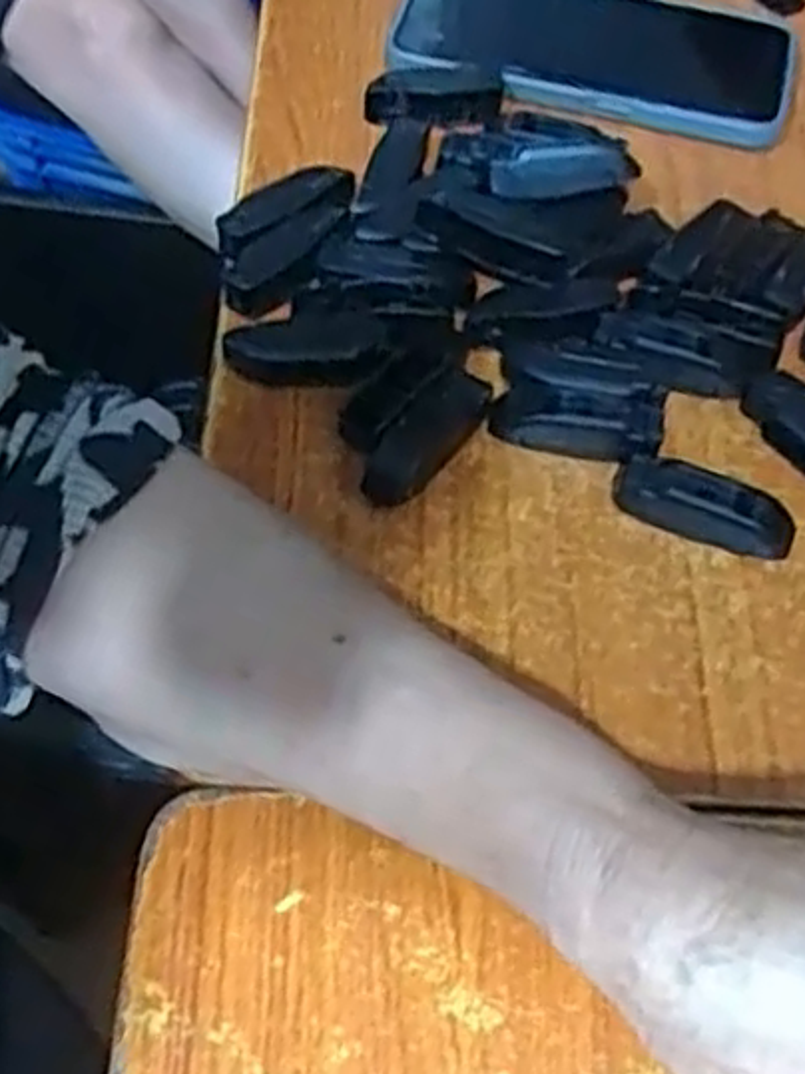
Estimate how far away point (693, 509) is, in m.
0.378
